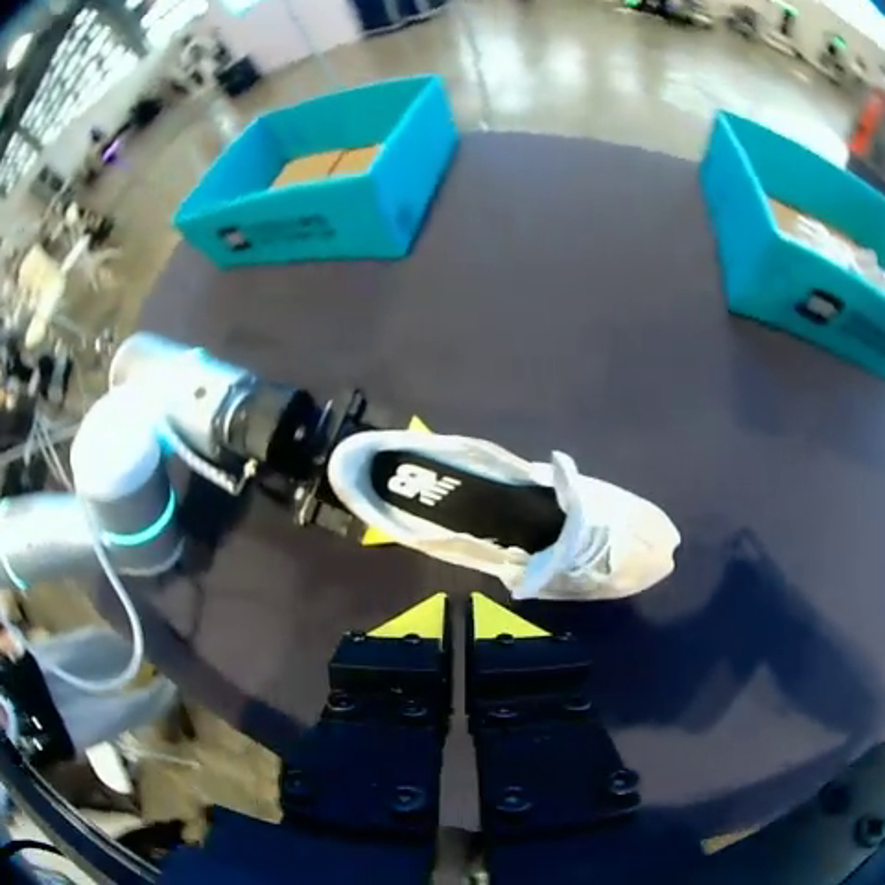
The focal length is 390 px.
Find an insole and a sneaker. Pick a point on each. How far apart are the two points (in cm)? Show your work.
Insole: pixel (522, 517), depth ≈ 30.9 cm
Sneaker: pixel (474, 498), depth ≈ 32.1 cm
Gap in the image plane ≈ 4.1 cm
Depth gap = 32.1 − 30.9 = 1.2 cm
Total distance = √(gap in the image plane² + depth gap²) = √(4.1² + 1.2²) = 4.3 cm
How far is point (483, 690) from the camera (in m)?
0.076
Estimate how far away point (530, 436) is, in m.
0.368
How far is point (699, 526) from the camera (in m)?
0.320
